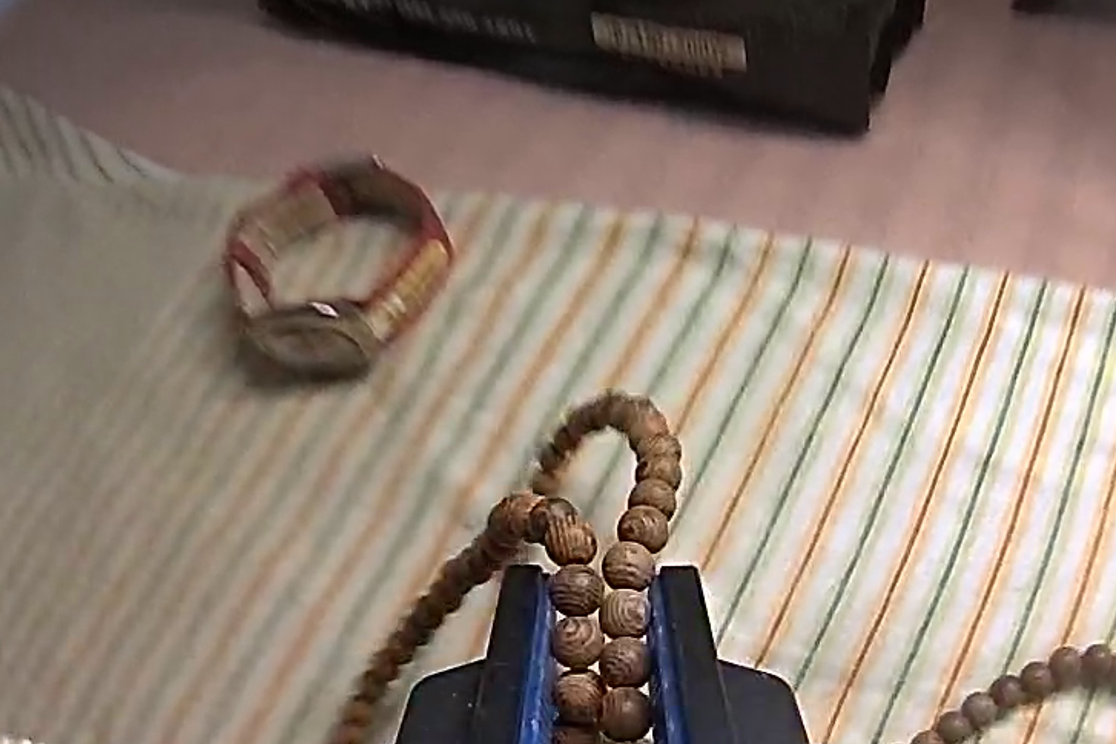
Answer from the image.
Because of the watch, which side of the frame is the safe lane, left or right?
right
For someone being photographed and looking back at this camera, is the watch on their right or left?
right
